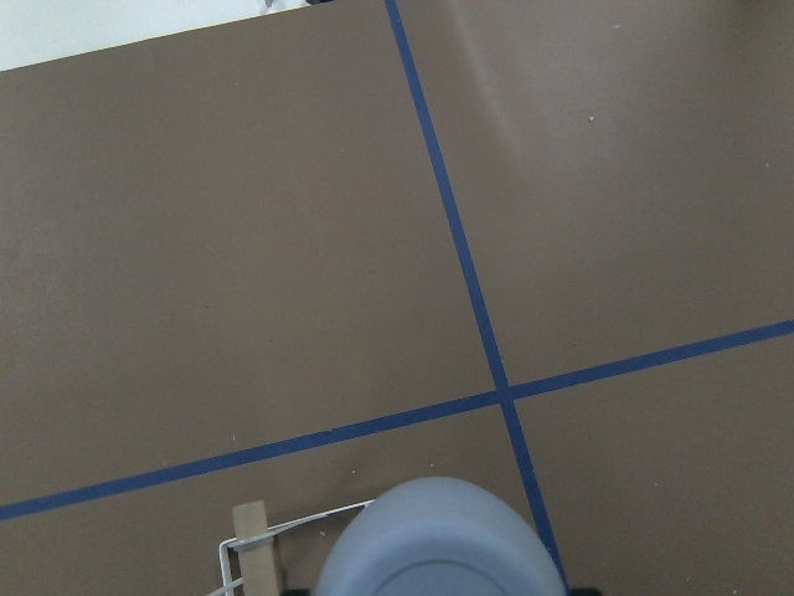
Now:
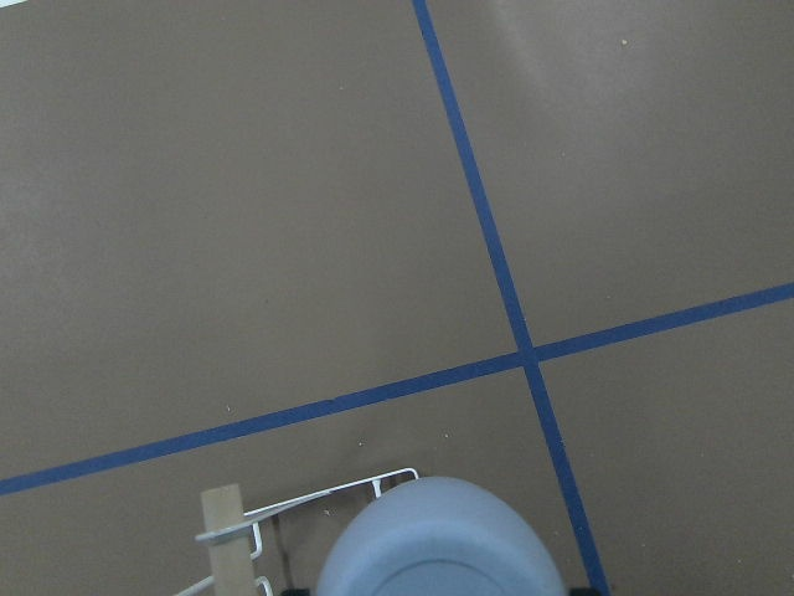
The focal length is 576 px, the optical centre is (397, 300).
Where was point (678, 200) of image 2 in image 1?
[636, 258]
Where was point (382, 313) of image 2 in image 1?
[375, 353]
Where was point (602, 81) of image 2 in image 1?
[571, 152]
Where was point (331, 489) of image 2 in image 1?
[327, 512]
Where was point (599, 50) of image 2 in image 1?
[569, 125]
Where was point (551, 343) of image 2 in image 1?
[525, 383]
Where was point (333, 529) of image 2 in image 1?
[328, 549]
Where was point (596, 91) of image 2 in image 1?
[566, 160]
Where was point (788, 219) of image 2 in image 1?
[731, 277]
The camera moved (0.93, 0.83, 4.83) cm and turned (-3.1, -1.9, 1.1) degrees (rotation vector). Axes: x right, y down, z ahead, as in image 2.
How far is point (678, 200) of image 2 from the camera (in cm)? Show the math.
Same point in image 1: (636, 258)
Lens distortion: small
Corrected for the turn = (636, 258) rotated by (3.1, 1.9, -1.1) degrees = (659, 221)
Shift in y = 221 - 200 = 21 px
Pixels from centre = 221 - 300 = -79 px
Depth = (focal length × move down - pixels from centre × move ahead) / shift = (576 × 0.83 - (-79) × 4.83) / 21 = (478.08 - (-381.57)) / 21 = 859.65 / 21 = 40.9 cm
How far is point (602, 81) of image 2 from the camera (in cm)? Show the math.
Same point in image 1: (571, 152)
Lens distortion: small
Corrected for the turn = (571, 152) rotated by (3.1, 1.9, -1.1) degrees = (592, 113)
Shift in y = 113 - 81 = 32 px
Pixels from centre = 113 - 300 = -187 px
Depth = (focal length × move down - pixels from centre × move ahead) / shift = (576 × 0.83 - (-187) × 4.83) / 32 = (478.08 - (-903.21)) / 32 = 1381.29 / 32 = 43.2 cm
